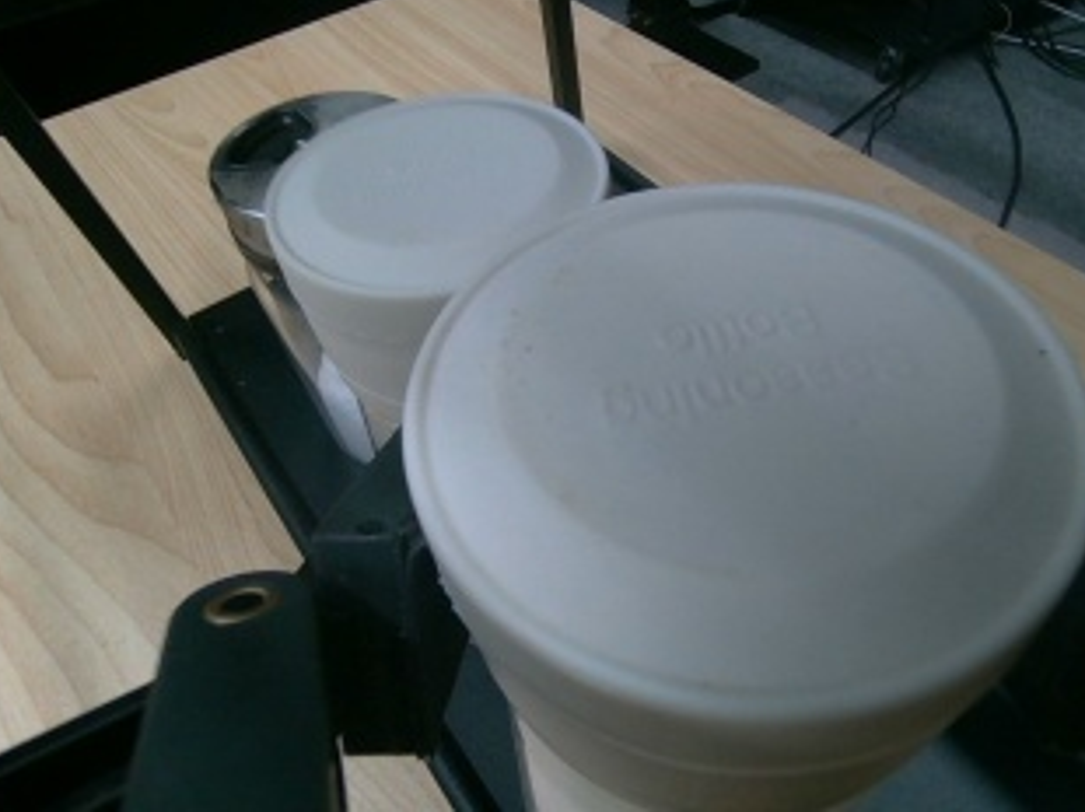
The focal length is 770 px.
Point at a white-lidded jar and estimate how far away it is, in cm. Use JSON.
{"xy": [435, 180], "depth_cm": 12.3}
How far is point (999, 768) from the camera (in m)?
0.190
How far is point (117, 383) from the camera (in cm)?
29.8
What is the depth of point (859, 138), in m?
1.517
